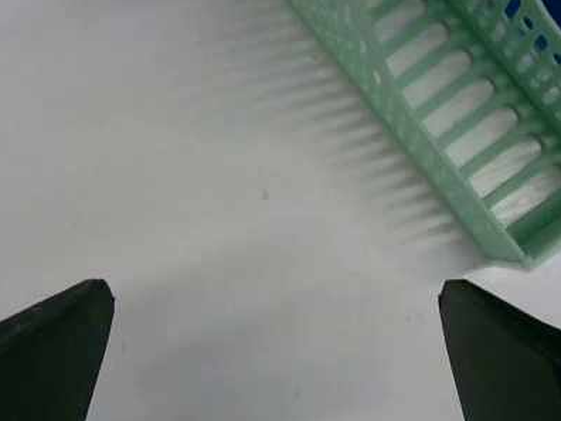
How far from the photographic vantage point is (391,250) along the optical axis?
0.35 meters

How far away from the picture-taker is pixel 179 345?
37.1 cm

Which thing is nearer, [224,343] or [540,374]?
[540,374]

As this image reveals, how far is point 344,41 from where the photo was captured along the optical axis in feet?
0.99

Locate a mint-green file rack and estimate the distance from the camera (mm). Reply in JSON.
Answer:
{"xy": [462, 124], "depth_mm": 348}

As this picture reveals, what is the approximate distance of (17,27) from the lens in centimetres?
40.7

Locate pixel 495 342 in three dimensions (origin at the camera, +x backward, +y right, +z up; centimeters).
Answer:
(-10.9, 4.3, -2.6)

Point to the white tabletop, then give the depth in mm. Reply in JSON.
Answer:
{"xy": [193, 237], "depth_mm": 374}

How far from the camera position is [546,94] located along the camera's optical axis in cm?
32.3

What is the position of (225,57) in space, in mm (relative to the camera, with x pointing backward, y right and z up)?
(-379, -37, 103)

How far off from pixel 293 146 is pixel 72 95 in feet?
0.53

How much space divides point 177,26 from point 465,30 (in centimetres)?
19.2

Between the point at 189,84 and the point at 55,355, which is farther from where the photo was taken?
the point at 189,84

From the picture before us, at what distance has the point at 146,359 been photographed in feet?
1.23

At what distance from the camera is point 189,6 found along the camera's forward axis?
1.266ft

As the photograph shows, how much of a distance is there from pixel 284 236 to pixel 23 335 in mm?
265

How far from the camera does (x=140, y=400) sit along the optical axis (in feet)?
1.22

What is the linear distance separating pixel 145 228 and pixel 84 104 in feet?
0.33

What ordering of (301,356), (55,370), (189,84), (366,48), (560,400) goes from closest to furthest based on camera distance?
(560,400) → (55,370) → (366,48) → (301,356) → (189,84)
